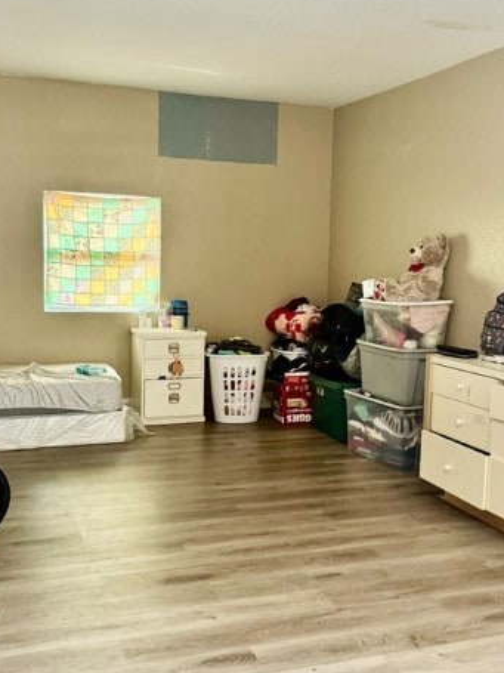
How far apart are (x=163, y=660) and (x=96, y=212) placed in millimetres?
3939

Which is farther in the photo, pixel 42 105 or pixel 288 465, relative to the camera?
pixel 42 105

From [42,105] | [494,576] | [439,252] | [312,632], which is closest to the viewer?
[312,632]

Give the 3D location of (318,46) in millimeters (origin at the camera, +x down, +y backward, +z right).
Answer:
(-1664, -4327, 383)

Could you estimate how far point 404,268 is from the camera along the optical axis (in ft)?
17.2

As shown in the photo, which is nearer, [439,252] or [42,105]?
[439,252]

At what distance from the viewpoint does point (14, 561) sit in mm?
3210

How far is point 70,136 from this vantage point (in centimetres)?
571

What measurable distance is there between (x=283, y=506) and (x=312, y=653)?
1413 mm

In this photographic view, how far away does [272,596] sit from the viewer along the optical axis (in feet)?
9.45

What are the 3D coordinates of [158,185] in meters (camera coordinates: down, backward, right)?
(-1.17, -5.95, -0.72)

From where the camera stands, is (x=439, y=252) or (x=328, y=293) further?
(x=328, y=293)

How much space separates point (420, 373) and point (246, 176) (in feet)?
8.16

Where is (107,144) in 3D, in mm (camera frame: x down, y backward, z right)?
(-1452, -5792, -1090)

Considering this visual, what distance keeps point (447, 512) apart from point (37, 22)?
3353 millimetres

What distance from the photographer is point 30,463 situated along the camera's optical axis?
4.63 metres

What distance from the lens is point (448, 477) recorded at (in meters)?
3.83

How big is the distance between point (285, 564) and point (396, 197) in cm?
302

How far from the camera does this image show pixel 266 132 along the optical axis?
20.2 ft

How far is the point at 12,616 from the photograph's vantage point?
2.74 m

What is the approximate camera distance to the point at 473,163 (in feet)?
14.5

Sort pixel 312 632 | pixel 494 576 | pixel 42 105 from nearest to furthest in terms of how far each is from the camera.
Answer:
pixel 312 632
pixel 494 576
pixel 42 105

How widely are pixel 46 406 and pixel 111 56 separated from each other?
2.25 m
